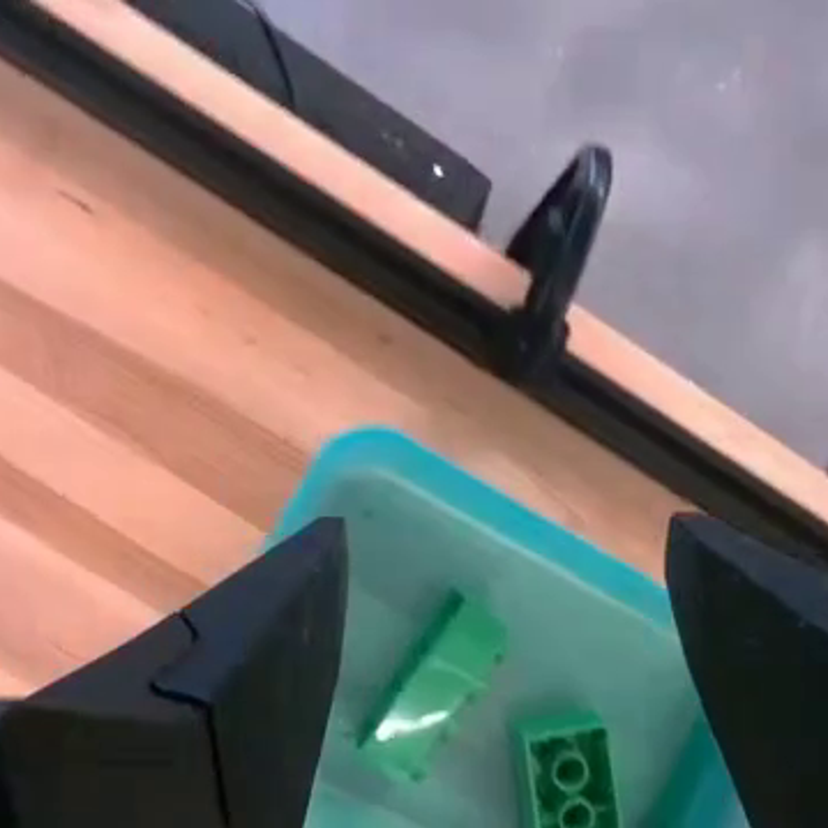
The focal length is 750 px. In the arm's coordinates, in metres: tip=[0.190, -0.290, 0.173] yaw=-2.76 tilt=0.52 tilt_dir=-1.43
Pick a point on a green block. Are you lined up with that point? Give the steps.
Green block: at (443, 672)
Going straight down, the gripper lands at: (408, 532)
Error right in the image ≈ 0.014 m
Error up in the image ≈ -0.052 m
Image right, in the arm's axes = (cos(yaw), sin(yaw)) = (cos(-2.76), sin(-2.76)) = (-0.928, -0.372)
Image up, in the arm's axes = (-sin(yaw), cos(yaw)) = (0.372, -0.928)
Move = error right · image right + error up · image up = 0.014 · (-0.928, -0.372) + (-0.052) · (0.372, -0.928) = (-0.032, 0.043) m
Goal = tip + move = (0.190, -0.290) + (-0.032, 0.043) = (0.158, -0.247) m
Length of the move = √((-0.032)² + 0.043²) = 0.054 m
Lined up (within 0.02 m)? 0.054 ≥ 0.02, so no
